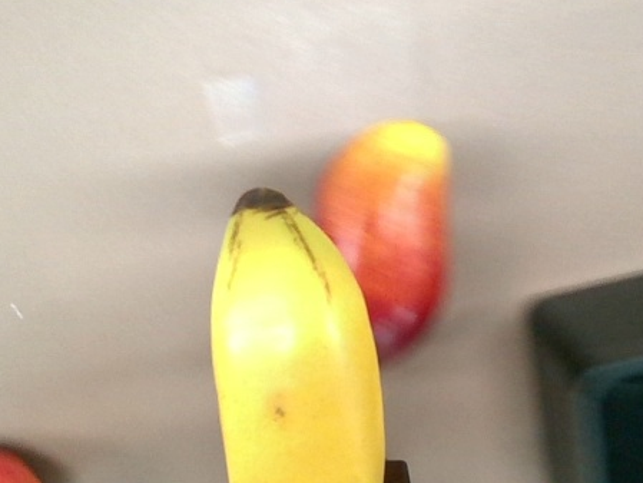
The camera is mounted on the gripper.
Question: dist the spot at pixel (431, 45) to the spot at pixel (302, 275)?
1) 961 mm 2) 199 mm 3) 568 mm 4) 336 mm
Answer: 2

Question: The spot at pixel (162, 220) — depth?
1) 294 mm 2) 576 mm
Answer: 1

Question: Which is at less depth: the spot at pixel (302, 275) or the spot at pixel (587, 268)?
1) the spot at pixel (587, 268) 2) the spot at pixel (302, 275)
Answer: 2

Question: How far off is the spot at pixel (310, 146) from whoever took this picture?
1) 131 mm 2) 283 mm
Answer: 2

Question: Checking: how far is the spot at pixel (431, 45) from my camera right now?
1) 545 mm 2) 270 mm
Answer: 2

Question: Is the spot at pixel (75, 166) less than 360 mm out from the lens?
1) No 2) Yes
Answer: 2

